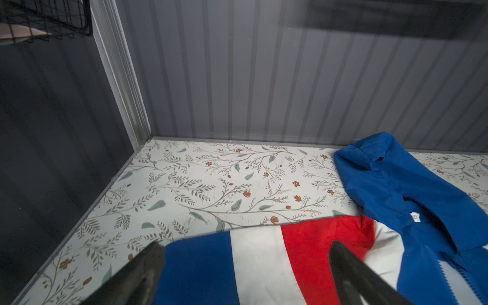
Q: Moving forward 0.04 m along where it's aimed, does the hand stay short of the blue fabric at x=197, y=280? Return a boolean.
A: true
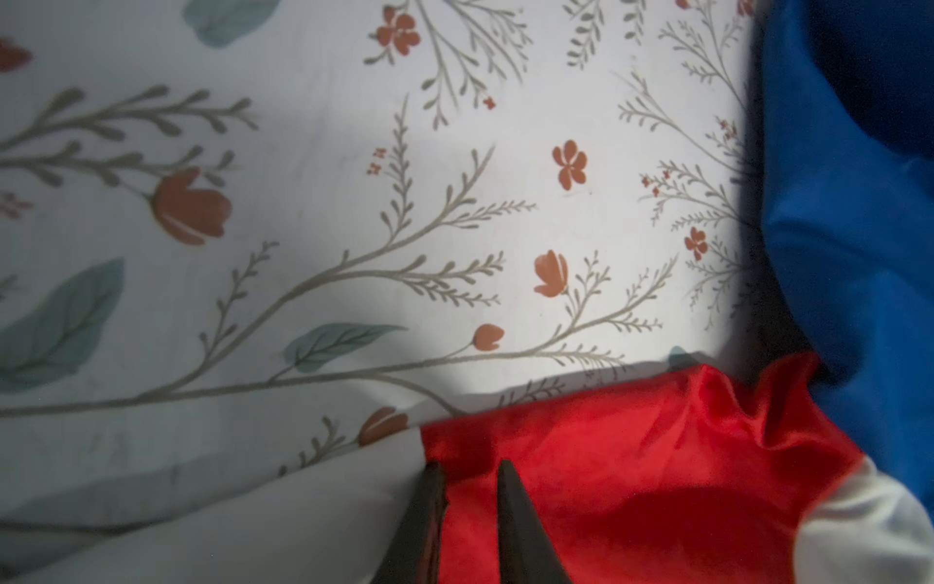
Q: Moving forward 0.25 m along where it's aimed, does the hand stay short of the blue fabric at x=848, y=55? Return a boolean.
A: false
